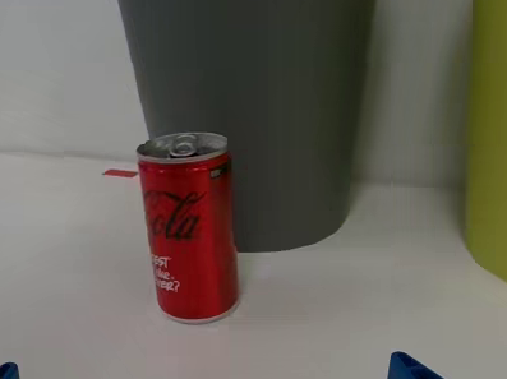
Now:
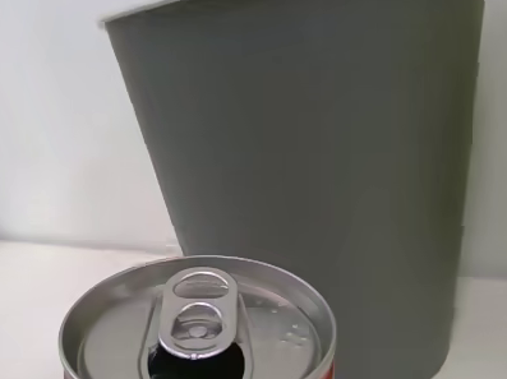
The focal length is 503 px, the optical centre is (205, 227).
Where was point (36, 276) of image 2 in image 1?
[9, 173]
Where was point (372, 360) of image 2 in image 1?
[285, 213]
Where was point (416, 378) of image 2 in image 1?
[318, 235]
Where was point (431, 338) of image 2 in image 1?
[331, 205]
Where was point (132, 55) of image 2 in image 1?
out of view
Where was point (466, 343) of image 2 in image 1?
[361, 222]
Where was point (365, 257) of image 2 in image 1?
[285, 125]
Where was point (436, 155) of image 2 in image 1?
[340, 52]
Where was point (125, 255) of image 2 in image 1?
[92, 162]
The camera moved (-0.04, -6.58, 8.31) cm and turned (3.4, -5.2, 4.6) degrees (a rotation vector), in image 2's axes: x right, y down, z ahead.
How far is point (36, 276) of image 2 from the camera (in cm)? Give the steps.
In image 1: (9, 173)
Lens distortion: small
Corrected for the turn = (9, 173) rotated by (-3.4, 5.2, -4.6) degrees = (58, 218)
Parallax in y = 218 - 276 = -58 px
Pixels from centre = 218 - 227 = -9 px
Depth = (focal length · move down - pixels from centre · move ahead) / parallax = (503 · (-6.58) - (-9) · 8.31) / (-58) = (-3309.74 - (-74.79)) / (-58) = -3234.95 / (-58) = 55.8 cm
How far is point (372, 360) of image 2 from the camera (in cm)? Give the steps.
In image 1: (285, 213)
Lens distortion: small
Corrected for the turn = (285, 213) rotated by (-3.4, 5.2, -4.6) degrees = (332, 235)
Parallax in y = 235 - 360 = -125 px
Pixels from centre = 235 - 227 = 8 px
Depth = (focal length · move down - pixels from centre · move ahead) / parallax = (503 · (-6.58) - 8 · 8.31) / (-125) = (-3309.74 - 66.48) / (-125) = -3376.22 / (-125) = 27.0 cm
